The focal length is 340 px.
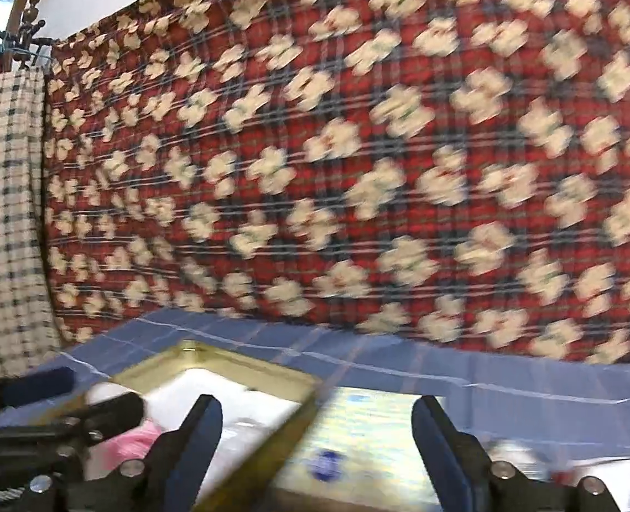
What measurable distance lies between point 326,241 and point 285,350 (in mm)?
168

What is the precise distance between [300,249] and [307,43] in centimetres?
33.4

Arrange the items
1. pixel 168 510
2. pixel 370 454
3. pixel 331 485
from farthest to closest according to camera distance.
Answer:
pixel 370 454, pixel 331 485, pixel 168 510

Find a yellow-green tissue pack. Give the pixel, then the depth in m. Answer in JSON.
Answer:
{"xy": [367, 445], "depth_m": 0.203}

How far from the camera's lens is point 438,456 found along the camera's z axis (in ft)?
0.272

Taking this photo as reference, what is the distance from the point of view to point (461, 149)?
39.9 centimetres

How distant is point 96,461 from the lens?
0.669 feet

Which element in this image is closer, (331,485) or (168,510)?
(168,510)

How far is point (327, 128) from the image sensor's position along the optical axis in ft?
1.493

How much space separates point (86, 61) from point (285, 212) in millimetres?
768

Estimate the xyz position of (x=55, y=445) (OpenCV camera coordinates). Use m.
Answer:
(-0.094, 0.063, 0.081)

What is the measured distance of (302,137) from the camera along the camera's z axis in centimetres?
47.2

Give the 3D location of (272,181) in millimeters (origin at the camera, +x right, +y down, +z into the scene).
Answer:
(-63, -112, 498)

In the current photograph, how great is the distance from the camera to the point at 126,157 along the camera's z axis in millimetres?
620

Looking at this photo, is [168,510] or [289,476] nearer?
[168,510]

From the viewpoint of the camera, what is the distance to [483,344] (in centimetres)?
45.1

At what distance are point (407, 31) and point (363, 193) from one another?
10.19 inches

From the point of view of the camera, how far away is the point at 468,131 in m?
0.390
